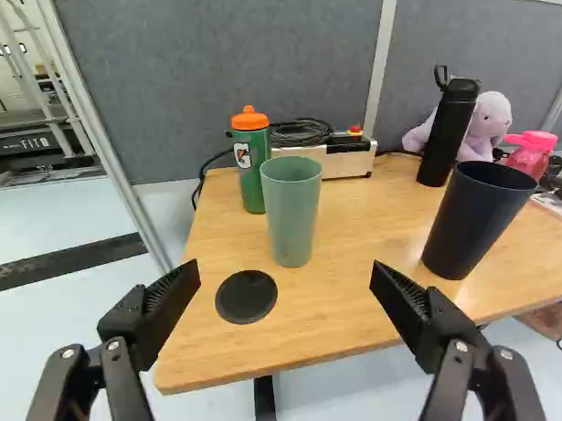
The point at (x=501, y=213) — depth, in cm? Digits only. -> 25.3
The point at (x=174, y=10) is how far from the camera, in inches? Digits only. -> 21.5
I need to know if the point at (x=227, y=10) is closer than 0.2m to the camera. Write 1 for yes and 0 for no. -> 0
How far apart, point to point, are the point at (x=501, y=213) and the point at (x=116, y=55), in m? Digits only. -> 0.861
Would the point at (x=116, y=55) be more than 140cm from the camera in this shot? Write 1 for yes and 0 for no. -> 0
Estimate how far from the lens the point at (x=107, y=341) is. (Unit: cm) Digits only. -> 10.1
